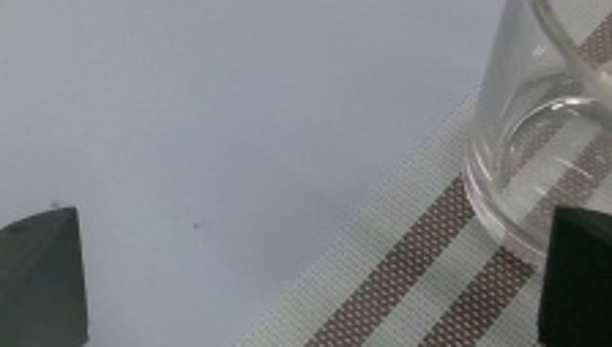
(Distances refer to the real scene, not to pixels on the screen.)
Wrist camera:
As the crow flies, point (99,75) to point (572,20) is seventeen centimetres.
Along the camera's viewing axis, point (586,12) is twenty-one centimetres out.
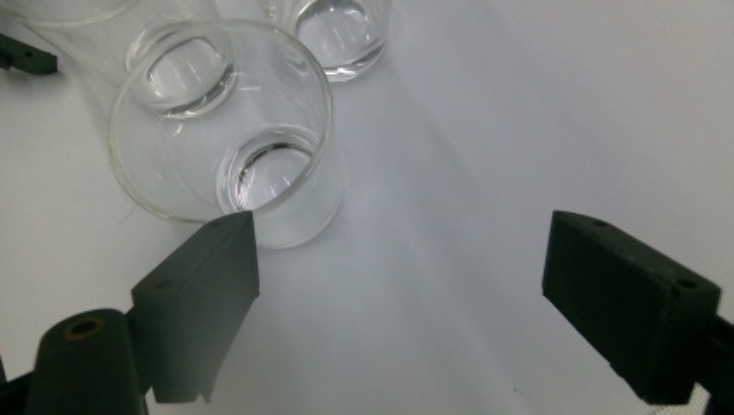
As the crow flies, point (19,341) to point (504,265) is twenty-five centimetres.
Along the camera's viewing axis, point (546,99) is twenty-one centimetres out.
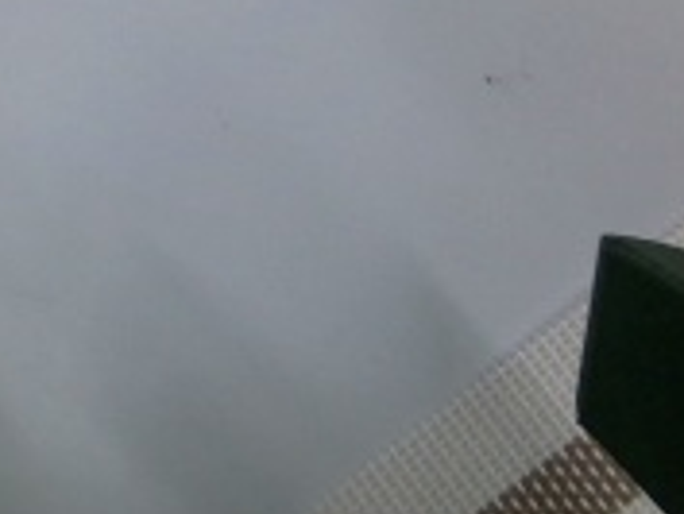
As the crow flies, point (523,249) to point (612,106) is three centimetres.
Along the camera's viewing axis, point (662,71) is fifteen centimetres out.
